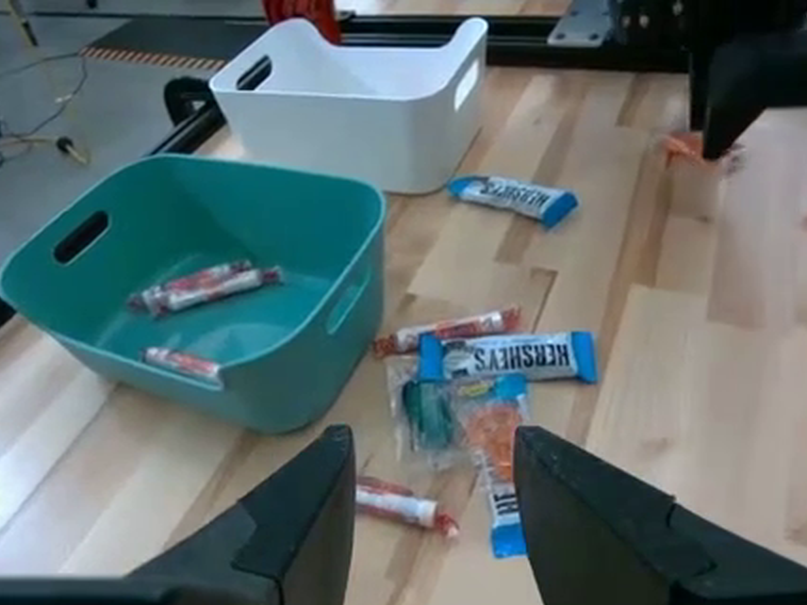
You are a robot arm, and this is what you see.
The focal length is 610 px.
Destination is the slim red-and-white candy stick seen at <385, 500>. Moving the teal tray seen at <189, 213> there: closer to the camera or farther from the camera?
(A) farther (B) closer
(B)

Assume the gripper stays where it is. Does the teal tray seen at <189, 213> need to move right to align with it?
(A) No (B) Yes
(B)

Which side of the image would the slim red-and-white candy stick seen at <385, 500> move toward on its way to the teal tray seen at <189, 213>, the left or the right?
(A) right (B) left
(B)

